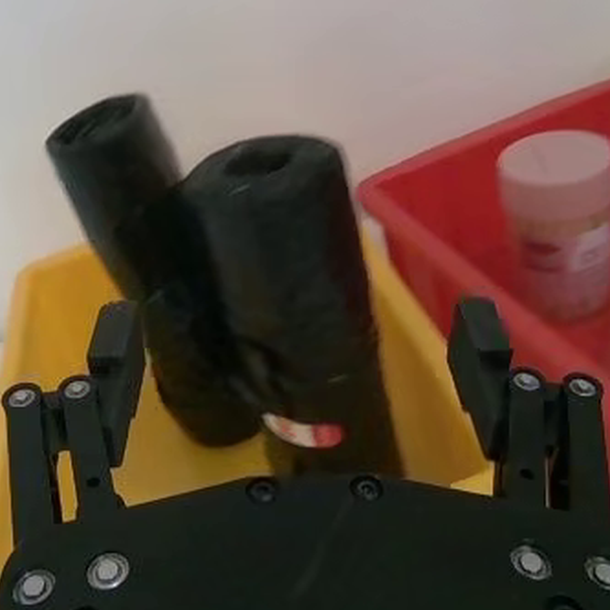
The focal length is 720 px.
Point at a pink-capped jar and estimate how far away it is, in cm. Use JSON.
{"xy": [557, 176], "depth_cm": 32.8}
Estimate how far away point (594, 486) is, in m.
0.134
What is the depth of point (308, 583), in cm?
10.3
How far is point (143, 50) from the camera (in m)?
0.396
